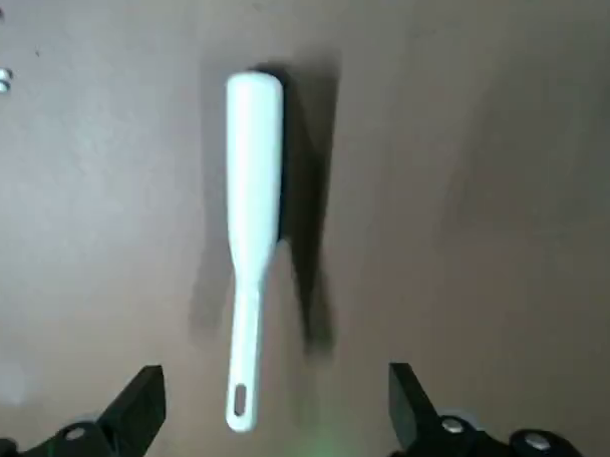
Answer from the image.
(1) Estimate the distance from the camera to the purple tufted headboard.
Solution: not in view
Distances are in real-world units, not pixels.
(2) What distance separates pixel <0, 140> from pixel <304, 331>?
Solution: 32.7 centimeters
(3) Using depth, how far is the brush at pixel <250, 232> from pixel <562, 360>?
Solution: 32.8 centimeters
